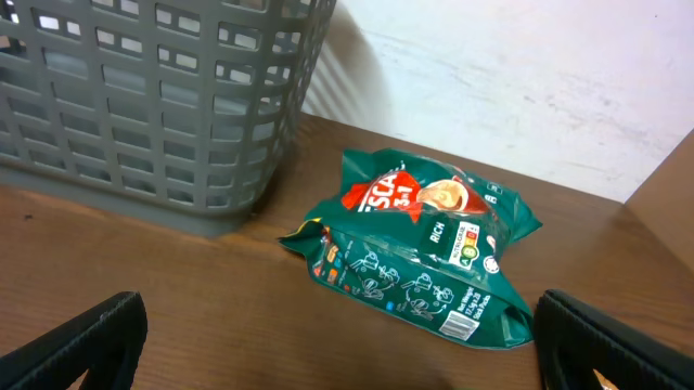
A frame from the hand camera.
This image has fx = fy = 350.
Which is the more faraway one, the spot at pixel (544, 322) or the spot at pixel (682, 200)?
spot at pixel (682, 200)
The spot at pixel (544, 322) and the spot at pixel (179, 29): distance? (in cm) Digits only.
22.2
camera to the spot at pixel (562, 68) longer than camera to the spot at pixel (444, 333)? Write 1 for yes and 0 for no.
1
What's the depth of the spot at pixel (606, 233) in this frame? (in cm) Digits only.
54.9
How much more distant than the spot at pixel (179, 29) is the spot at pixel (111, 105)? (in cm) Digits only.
3.7
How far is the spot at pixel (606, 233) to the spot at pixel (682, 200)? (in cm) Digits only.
14.8
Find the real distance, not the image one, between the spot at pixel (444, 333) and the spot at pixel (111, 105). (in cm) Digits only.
30.5
